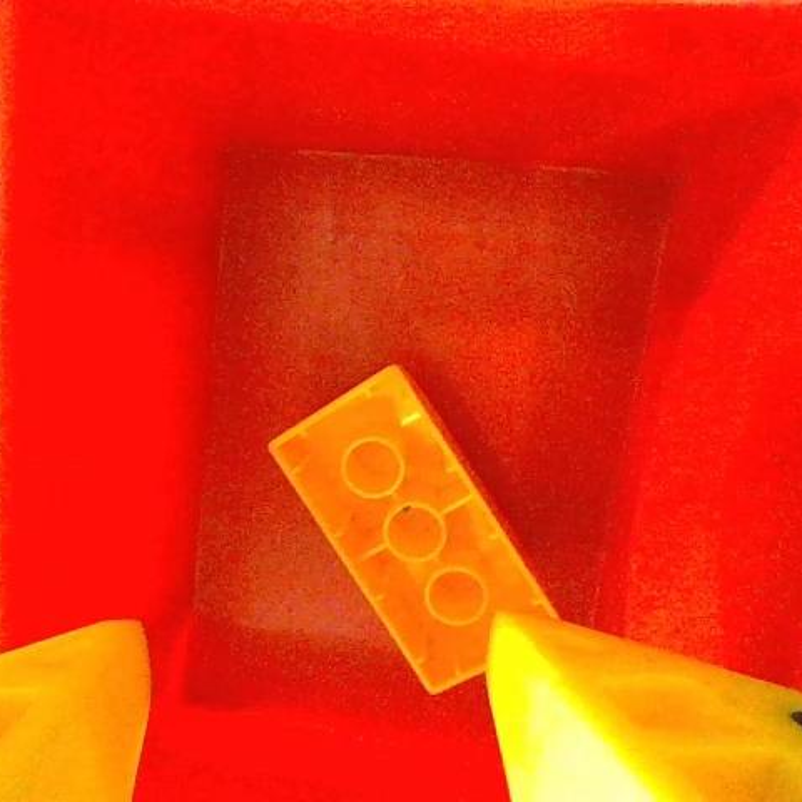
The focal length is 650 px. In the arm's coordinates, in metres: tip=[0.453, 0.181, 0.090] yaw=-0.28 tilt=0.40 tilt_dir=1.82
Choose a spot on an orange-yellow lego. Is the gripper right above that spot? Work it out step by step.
Orange-yellow lego: at (370, 463)
Spot straight below the gripper: (361, 548)
Gap right in the image ≈ 0.002 m
Gap up in the image ≈ 0.018 m
Image right, in the arm's axes = (cos(yaw), sin(yaw)) = (cos(-0.28), sin(-0.28)) = (0.961, -0.276)
Image up, in the arm's axes = (-sin(yaw), cos(yaw)) = (0.276, 0.961)
Move = gap right × image right + gap up × image up = 0.002 × (0.961, -0.276) + 0.018 × (0.276, 0.961) = (0.007, 0.017) m
Target = tip + move = (0.453, 0.181) + (0.007, 0.017) = (0.460, 0.198) m
Distance to move = √(0.007² + 0.017²) = 0.018 m
Lined up (within 0.02 m)? 0.018 < 0.02, so yes
